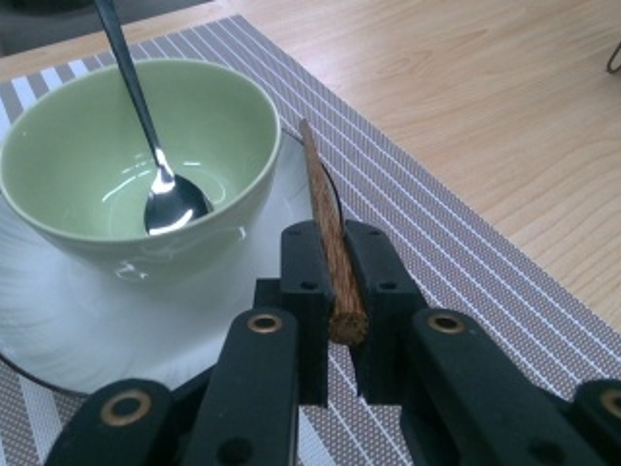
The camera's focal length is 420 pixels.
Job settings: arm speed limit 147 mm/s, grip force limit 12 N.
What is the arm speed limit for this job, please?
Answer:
147 mm/s
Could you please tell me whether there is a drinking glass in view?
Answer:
No, there is no drinking glass in view.
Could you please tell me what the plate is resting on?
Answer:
A striped placemat
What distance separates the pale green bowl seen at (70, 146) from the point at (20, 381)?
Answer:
Looks like 116 mm.
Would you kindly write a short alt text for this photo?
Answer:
A robot gripper holds a brown wooden stick beside a green bowl with a spoon in it.
